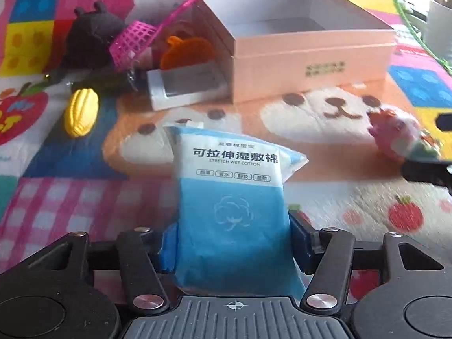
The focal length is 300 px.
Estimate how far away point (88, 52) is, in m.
0.323
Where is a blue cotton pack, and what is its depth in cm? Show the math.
Location: (234, 196)
Edges: (178, 213), (286, 211)
Apparent span = sqrt((286 - 178)^2 + (213 - 211)^2) = 108 px
Actual span ≈ 4.8 cm
Distance = focal length * actual span / apparent span = 300 * 4.8 / 108 = 13.3 cm
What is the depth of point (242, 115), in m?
0.268
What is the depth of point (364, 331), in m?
0.048
